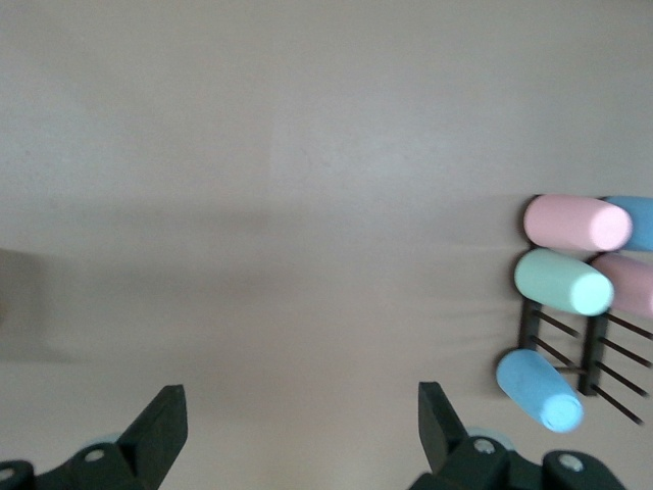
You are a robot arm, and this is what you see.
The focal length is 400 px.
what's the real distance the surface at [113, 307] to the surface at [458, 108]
Approx. 22.6 inches.

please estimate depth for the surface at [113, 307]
Approx. 22.7 inches.

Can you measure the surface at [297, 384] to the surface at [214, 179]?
Approx. 13.0 inches.

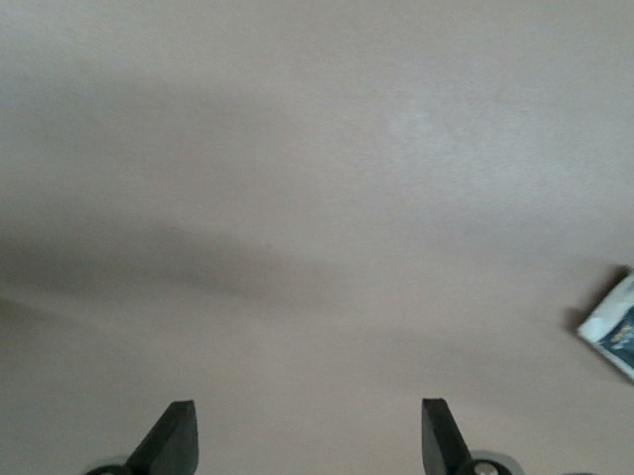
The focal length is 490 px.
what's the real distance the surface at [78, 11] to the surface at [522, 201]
Approx. 10.3 inches.

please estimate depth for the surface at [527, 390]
Approx. 12.2 inches.

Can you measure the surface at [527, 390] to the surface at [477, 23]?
Approx. 9.0 inches.

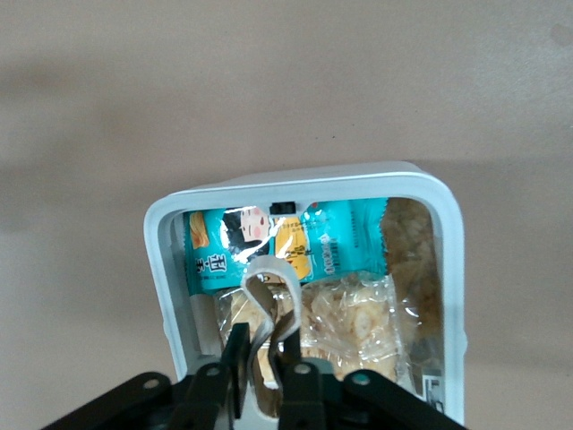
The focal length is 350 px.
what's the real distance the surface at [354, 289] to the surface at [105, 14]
Approx. 11.8 inches.

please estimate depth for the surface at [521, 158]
Approx. 9.2 inches.

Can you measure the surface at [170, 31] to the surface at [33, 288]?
Approx. 12.3 inches.

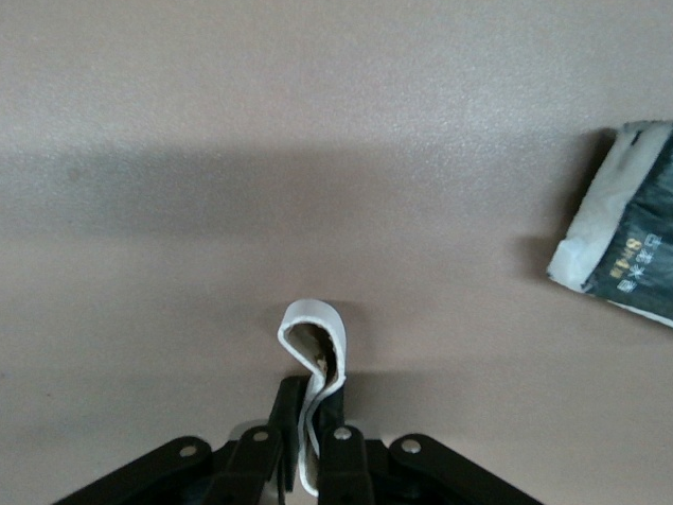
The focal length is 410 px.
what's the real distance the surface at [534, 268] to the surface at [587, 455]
Approx. 3.2 inches.

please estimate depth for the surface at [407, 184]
Approx. 5.4 inches.

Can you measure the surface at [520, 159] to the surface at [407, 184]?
Approx. 1.5 inches.

